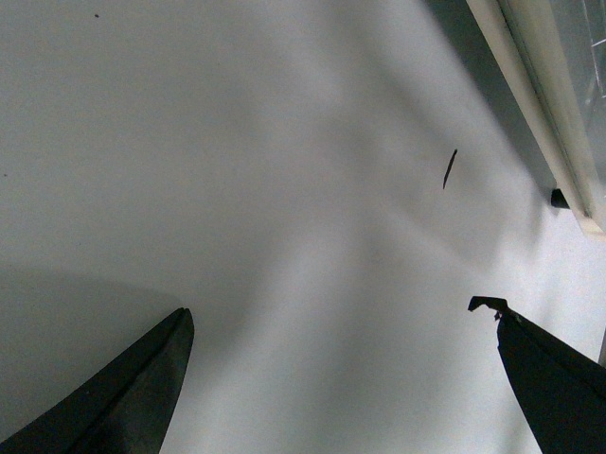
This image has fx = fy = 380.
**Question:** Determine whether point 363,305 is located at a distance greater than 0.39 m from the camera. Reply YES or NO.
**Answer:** NO

